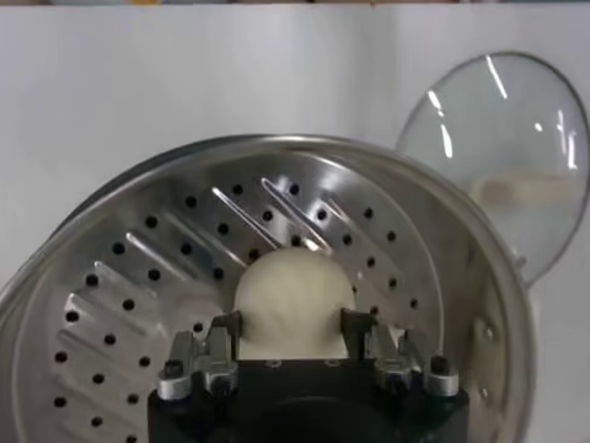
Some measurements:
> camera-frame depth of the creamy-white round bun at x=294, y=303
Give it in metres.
I'd estimate 0.230m.
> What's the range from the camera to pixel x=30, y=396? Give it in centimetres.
21.7cm or so.
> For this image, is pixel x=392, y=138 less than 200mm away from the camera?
No.
